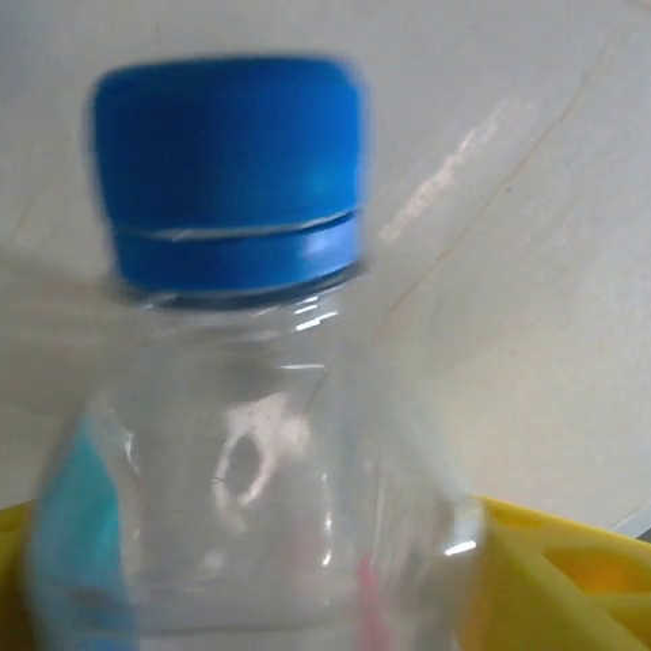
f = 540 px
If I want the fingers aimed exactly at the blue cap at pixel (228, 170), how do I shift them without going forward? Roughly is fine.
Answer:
left by 0.00 m, then up by 0.06 m
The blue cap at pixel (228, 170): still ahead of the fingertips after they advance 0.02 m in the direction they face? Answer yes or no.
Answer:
no
